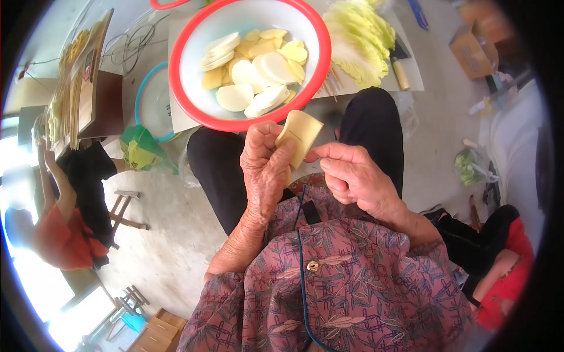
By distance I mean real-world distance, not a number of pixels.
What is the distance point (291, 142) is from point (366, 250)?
17.9 cm

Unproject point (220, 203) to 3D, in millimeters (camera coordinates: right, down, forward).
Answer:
(-110, 70, 355)

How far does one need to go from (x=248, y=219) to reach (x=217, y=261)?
104 millimetres

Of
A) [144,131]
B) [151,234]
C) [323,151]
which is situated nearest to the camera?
[323,151]

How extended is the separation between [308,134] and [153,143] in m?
0.651

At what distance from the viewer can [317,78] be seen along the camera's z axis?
0.312m

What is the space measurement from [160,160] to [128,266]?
1297 mm

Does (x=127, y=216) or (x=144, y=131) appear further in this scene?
(x=127, y=216)

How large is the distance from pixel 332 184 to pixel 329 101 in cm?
58.4

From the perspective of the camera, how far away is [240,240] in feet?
0.864

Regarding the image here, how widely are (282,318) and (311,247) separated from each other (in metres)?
0.096

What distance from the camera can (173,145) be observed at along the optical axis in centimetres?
79.2

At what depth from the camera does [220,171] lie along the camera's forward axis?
34.0 centimetres

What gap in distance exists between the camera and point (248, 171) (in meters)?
0.224

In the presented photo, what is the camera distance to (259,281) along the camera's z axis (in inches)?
7.73

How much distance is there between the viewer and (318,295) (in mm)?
153

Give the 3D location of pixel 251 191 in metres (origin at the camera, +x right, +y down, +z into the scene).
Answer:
(-0.030, 0.030, 0.234)

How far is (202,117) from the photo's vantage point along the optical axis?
13.56 inches

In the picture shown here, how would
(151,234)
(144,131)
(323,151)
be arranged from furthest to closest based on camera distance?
(151,234) > (144,131) > (323,151)

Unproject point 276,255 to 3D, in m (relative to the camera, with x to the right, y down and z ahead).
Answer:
(0.003, 0.114, 0.219)

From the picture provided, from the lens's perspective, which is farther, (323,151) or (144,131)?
(144,131)

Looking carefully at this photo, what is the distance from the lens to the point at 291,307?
6.25 inches

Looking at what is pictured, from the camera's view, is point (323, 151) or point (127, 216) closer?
point (323, 151)
